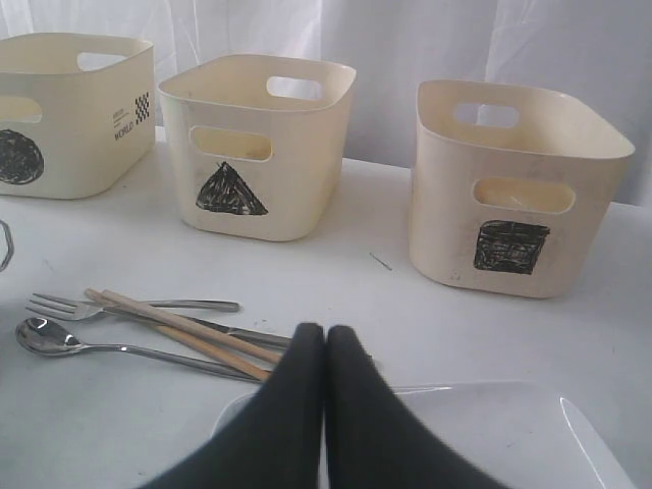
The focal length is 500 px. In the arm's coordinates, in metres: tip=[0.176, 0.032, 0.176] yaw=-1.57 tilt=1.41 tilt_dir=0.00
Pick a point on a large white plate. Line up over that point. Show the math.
Large white plate: pixel (517, 430)
Going straight down, the gripper lands: below the image
Error right in the image ~ 0.132 m
Error up in the image ~ 0.131 m
Image right, in the arm's axes = (cos(yaw), sin(yaw)) = (cos(-1.57), sin(-1.57)) = (0.001, -1.000)
Image up, in the arm's axes = (-sin(yaw), cos(yaw)) = (1.000, 0.001)
Move = error right * image right + error up * image up = 0.132 * (0.001, -1.000) + 0.131 * (1.000, 0.001) = (0.131, -0.132) m
New position = tip + move = (0.176, 0.032) + (0.131, -0.132) = (0.307, -0.100) m
Length of the move = sqrt(0.131**2 + (-0.132)**2) = 0.186 m
Lined up before moving (within 0.02 m)? 0.186 >= 0.02, so no
